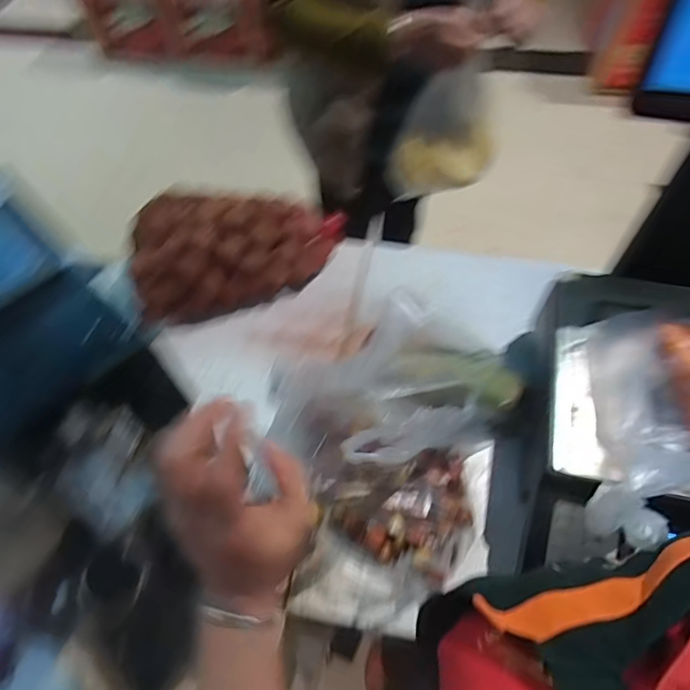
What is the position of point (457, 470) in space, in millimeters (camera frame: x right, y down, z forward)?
(153, 170, 665)

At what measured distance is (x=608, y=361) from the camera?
1.878 feet

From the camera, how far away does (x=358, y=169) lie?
1.06 metres

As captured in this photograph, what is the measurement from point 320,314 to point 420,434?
0.34m

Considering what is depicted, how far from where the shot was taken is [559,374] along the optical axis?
0.59 metres

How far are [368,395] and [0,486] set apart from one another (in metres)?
0.37

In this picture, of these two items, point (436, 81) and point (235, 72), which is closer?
point (436, 81)

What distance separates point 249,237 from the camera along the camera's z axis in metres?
0.77

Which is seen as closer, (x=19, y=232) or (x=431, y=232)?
(x=19, y=232)

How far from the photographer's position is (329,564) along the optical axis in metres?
0.62

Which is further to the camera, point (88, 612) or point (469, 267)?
point (469, 267)

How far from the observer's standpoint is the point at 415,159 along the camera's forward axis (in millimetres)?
933

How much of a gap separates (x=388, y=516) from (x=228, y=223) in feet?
1.61

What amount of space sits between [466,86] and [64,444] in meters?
0.84

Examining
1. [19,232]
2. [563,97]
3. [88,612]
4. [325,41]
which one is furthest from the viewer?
[563,97]

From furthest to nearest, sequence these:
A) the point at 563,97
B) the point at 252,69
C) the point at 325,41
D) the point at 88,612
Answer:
1. the point at 252,69
2. the point at 563,97
3. the point at 325,41
4. the point at 88,612

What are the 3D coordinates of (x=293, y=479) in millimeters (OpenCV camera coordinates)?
(-33, 85, 311)

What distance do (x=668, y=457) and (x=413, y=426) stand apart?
25.0 centimetres

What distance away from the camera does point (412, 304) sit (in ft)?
2.41

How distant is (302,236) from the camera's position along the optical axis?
2.798 feet

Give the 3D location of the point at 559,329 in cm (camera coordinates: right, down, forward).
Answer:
(26.9, -2.0, 62.4)

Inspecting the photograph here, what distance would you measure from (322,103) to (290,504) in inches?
37.27

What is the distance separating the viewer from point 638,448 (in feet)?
1.54
